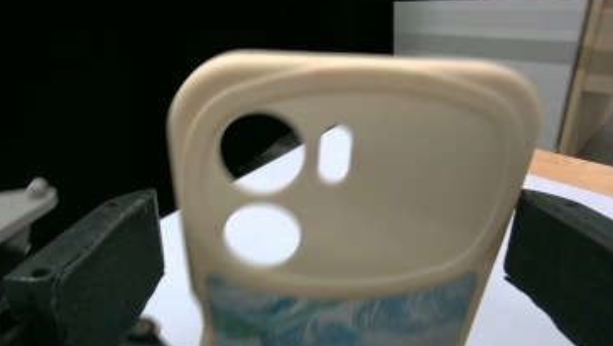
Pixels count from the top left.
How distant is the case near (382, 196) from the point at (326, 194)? approximately 0.4 inches
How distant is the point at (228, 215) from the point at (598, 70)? approximately 59.7 inches
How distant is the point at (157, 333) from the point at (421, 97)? approximately 6.0 inches
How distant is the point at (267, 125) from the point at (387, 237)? approximately 62.8 inches
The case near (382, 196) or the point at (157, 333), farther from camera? the point at (157, 333)
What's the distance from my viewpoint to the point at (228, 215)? approximately 2.9 inches
